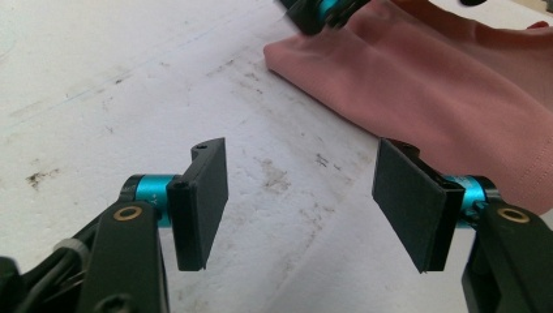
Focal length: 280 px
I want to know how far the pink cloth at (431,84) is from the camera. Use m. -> Its depth is about 0.192 meters.
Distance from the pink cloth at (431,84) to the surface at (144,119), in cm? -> Around 18.7 centimeters, point to point.
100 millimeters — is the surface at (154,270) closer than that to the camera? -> Yes.
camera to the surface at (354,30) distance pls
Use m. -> The surface at (354,30) sits about 0.231 meters away.
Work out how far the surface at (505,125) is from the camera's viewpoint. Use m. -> 0.166 meters, roughly.
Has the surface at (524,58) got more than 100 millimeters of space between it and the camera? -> Yes.
